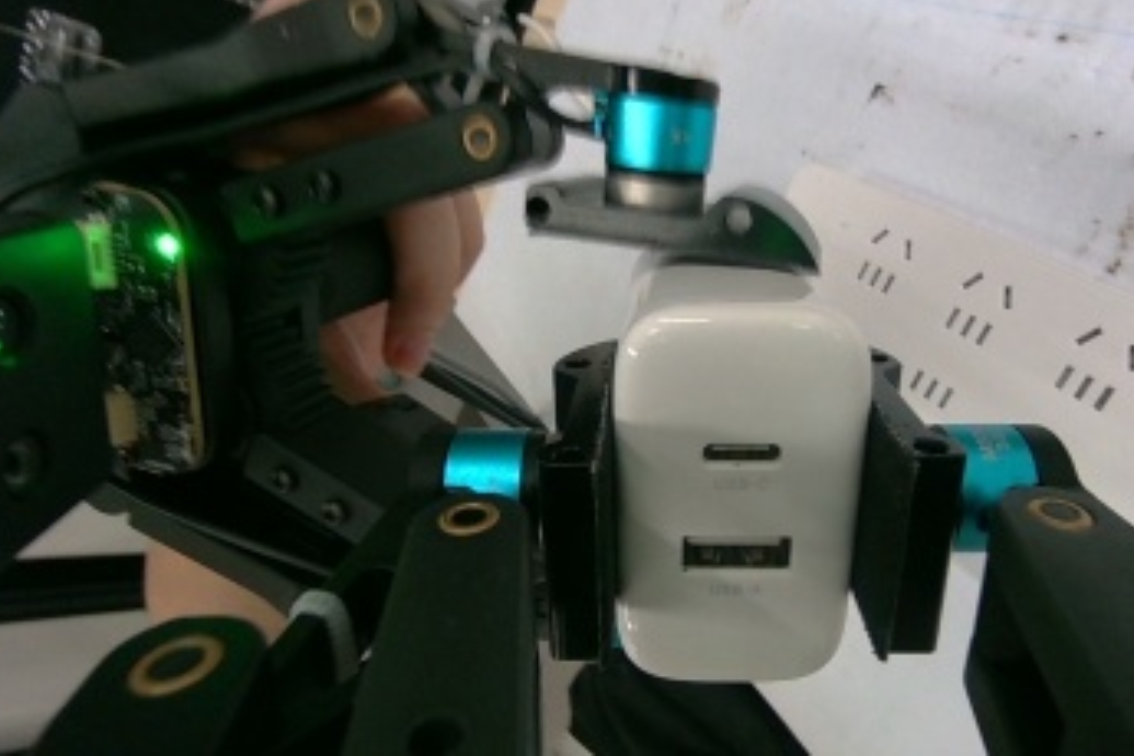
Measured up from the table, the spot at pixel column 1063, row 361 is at 28 millimetres.
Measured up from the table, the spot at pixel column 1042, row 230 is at 0 millimetres.
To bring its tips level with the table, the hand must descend 187 millimetres.
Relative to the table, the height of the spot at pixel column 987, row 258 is 27 millimetres.
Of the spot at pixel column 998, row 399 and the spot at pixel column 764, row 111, the spot at pixel column 998, row 399 is higher.
